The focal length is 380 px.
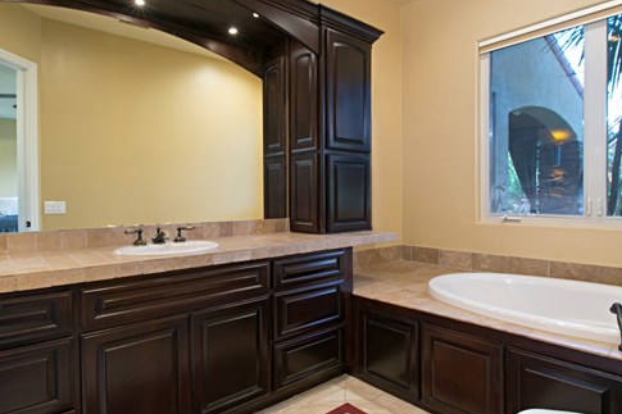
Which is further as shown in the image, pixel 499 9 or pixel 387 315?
pixel 499 9

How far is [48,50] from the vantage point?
219 centimetres

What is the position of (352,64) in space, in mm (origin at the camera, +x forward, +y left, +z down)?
(2915, -329, -1112)

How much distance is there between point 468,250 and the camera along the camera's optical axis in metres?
3.12

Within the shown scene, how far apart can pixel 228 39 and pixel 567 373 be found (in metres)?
2.89

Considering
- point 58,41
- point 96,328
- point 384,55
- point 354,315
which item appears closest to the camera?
point 96,328

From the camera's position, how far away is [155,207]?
8.13ft

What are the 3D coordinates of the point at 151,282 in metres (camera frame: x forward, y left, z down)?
(1.87, 0.74, 0.36)

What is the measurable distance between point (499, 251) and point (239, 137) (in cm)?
223

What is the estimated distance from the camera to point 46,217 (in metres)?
2.16

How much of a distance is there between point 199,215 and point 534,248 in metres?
2.46

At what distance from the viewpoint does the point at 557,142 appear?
105 inches

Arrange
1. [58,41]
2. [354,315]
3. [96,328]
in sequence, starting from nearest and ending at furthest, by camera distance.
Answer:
1. [96,328]
2. [58,41]
3. [354,315]

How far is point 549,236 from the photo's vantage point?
2.64 m

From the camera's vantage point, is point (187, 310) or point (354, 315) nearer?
point (187, 310)

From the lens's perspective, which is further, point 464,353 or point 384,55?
point 384,55

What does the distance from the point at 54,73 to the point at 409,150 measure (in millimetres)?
2727

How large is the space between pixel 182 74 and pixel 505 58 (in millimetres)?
2503

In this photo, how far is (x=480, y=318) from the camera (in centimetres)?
197

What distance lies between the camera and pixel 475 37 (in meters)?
3.02

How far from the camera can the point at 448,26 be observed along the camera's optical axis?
10.6 feet

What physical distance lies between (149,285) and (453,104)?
271cm

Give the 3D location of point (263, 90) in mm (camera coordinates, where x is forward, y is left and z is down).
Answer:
(2963, 355, -904)
